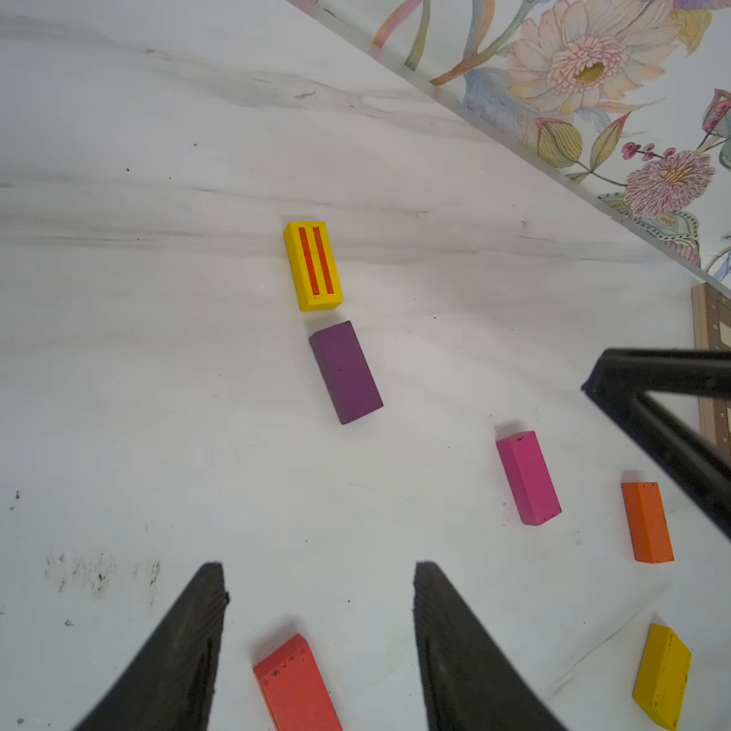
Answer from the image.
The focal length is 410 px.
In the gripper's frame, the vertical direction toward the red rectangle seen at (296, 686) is down.
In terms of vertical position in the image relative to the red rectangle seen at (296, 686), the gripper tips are further up.
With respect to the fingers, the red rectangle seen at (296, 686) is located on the left.
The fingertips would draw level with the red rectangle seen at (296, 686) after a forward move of 0.05 meters.
